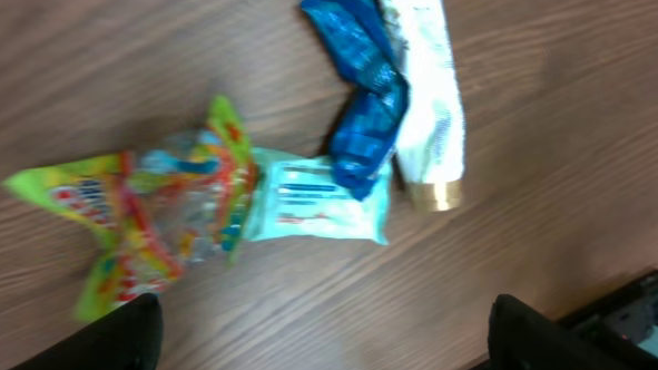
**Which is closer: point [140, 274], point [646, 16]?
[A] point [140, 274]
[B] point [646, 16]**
A

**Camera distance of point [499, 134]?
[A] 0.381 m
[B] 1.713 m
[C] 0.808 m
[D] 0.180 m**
A

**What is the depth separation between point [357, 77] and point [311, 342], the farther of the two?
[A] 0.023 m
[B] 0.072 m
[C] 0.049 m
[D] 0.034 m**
B

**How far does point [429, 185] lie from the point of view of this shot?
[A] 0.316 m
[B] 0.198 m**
A

